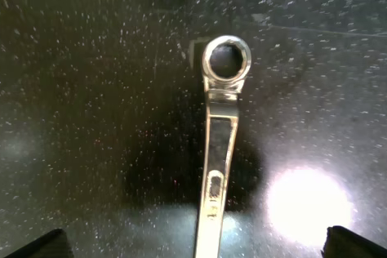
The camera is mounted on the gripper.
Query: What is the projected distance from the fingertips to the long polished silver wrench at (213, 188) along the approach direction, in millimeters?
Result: 37 millimeters
